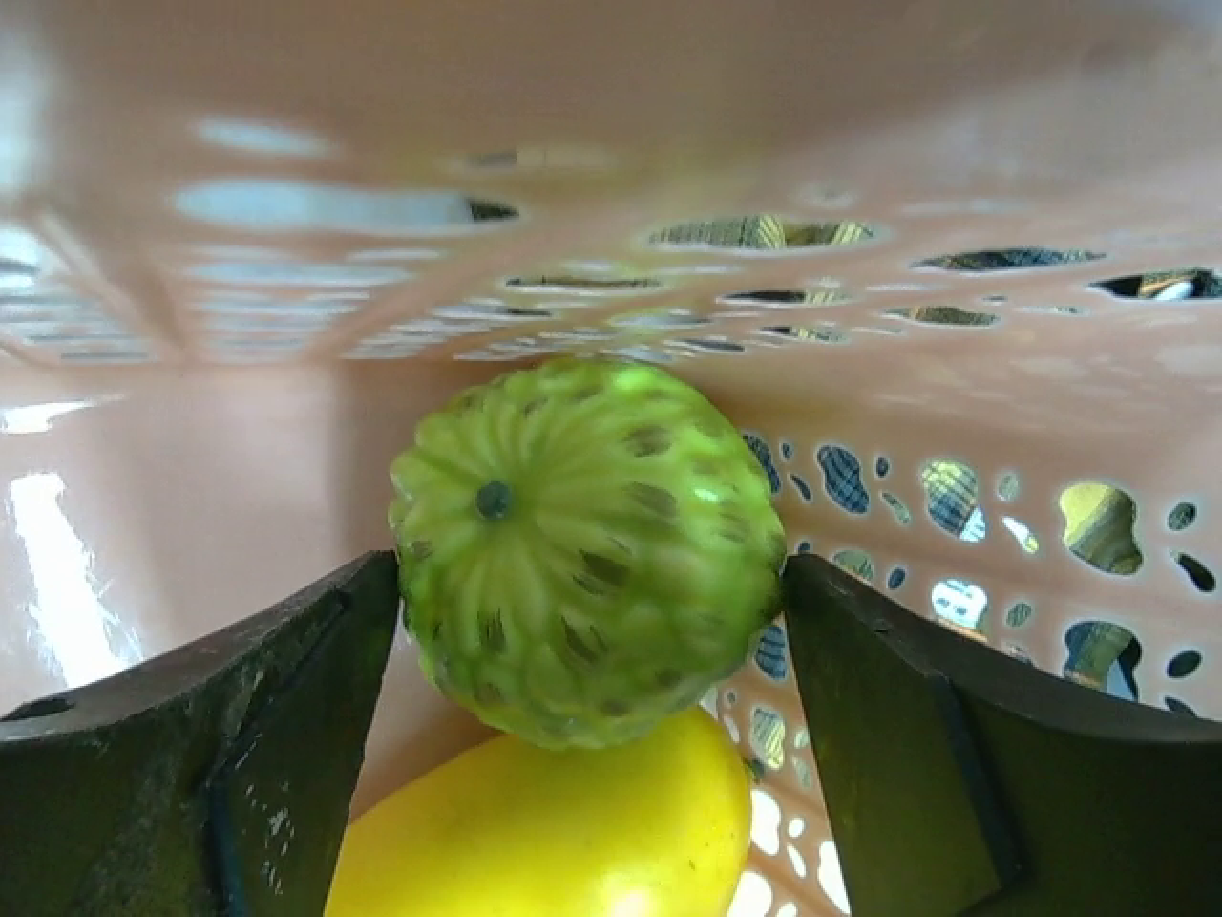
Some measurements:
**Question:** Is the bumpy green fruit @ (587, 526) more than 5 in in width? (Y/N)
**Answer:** N

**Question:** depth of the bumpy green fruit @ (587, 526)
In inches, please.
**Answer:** 4.8 in

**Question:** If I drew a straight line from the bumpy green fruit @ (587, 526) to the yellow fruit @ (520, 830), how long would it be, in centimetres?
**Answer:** 6.7 cm

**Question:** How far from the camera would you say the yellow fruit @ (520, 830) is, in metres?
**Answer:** 0.145 m

